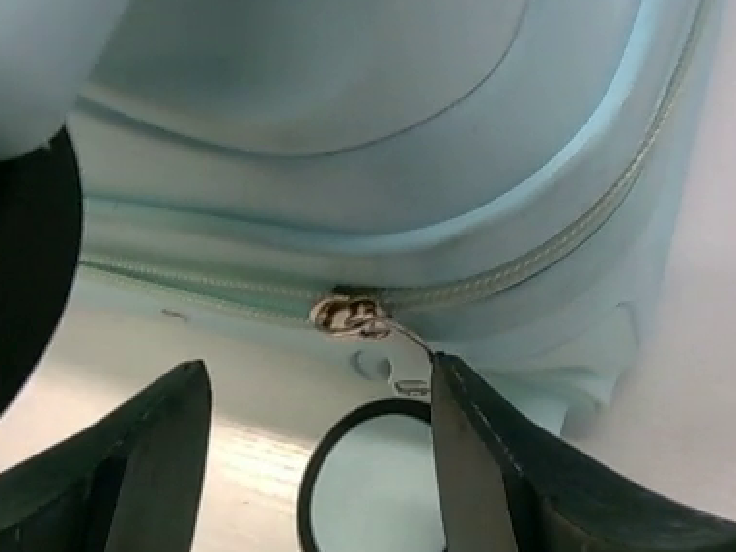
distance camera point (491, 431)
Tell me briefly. The range from the camera to point (491, 431) is 4.0 in.
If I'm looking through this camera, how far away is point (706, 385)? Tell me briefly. The depth of point (706, 385) is 8.8 in.
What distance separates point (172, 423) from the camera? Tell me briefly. Along the camera's viewing axis, point (172, 423) is 4.6 in out.
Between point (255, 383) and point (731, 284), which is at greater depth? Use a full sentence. Ranking point (255, 383) and point (731, 284) by depth, the farther comes out as point (255, 383).
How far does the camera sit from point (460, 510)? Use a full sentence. From the look of it, point (460, 510) is 4.4 in from the camera.
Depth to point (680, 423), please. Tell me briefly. The camera depth at point (680, 423) is 8.8 in.
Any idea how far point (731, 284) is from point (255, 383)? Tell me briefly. Between point (731, 284) and point (255, 383), the distance is 6.5 in.
